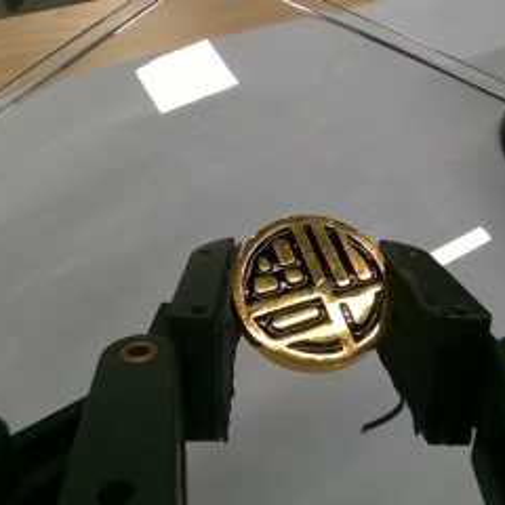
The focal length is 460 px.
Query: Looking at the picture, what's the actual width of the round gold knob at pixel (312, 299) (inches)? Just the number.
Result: 1.1
